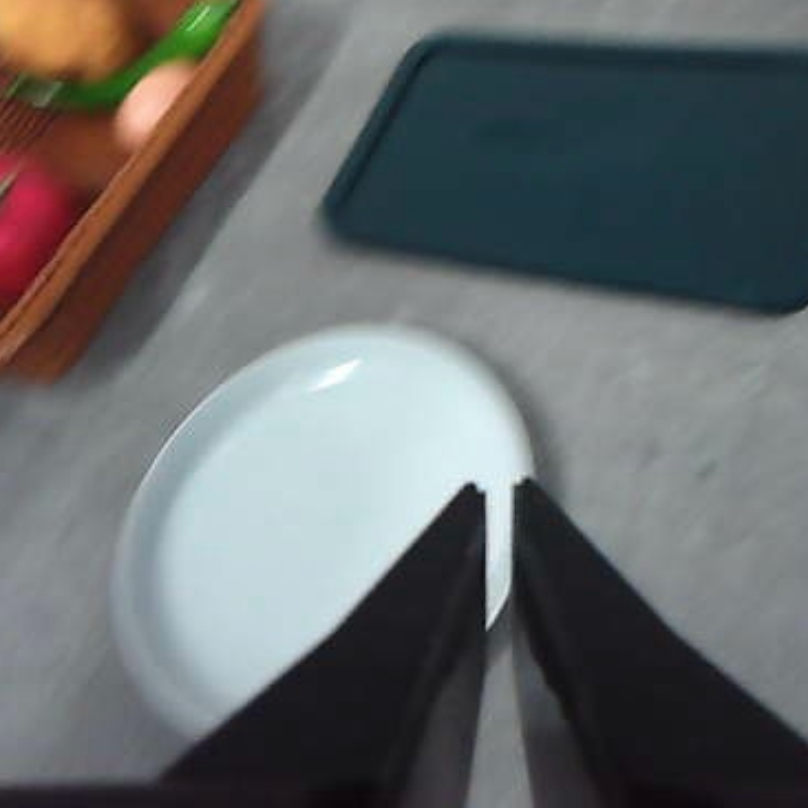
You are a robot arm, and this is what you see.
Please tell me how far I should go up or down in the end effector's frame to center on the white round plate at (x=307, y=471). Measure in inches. Shift 6.9 inches down.
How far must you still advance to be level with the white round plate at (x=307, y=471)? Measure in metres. Something like 0.284 metres.
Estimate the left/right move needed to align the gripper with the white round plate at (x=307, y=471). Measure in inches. 3.3 inches left, more or less.
